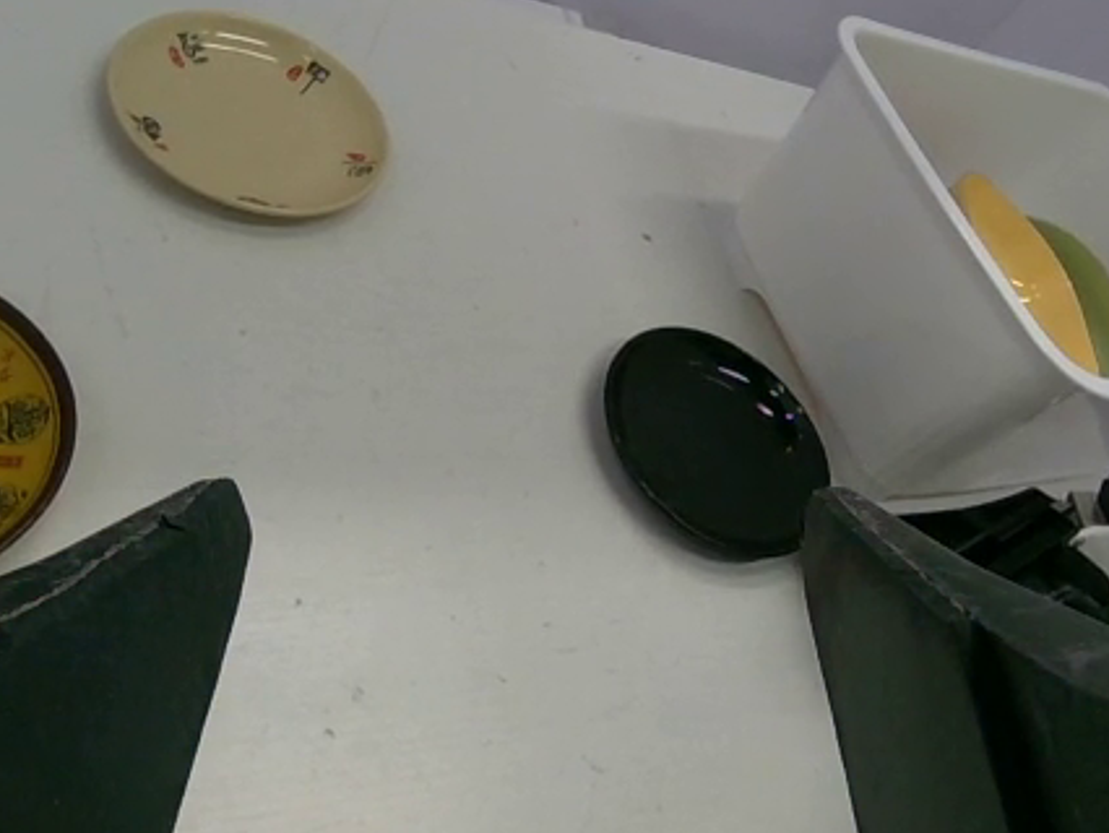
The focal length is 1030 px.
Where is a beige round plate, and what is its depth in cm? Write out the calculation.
Pixel: (230, 102)
Edges: (114, 47), (377, 179)
Size in the image = √((377 - 114)² + (179 - 47)²) = 294 px
Real size ≈ 15.1 cm
Depth = focal length · real size / size in the image = 1030 · 15.1 / 294 = 52.9 cm
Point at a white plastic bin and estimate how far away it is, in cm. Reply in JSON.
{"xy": [943, 383], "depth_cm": 55.4}
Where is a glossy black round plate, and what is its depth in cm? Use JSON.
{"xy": [722, 449], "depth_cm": 58.3}
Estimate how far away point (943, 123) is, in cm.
72.2
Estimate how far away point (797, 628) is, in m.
0.544
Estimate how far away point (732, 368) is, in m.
0.616
